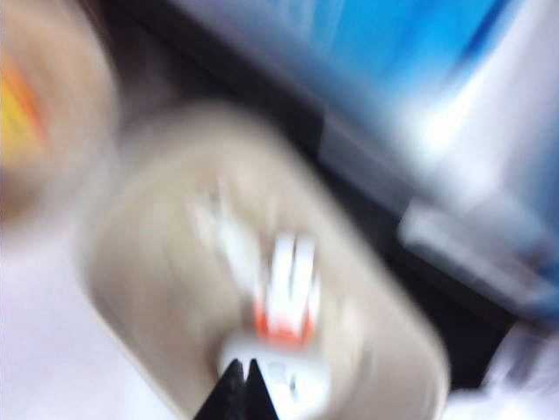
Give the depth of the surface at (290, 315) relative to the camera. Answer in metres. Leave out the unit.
0.221
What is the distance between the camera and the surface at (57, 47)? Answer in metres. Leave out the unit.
0.191
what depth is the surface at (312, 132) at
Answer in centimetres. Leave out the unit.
18.9
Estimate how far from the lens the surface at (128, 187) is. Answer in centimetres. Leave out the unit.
18.8
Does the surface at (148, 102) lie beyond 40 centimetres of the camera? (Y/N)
N
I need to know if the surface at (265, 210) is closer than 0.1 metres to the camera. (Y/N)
N
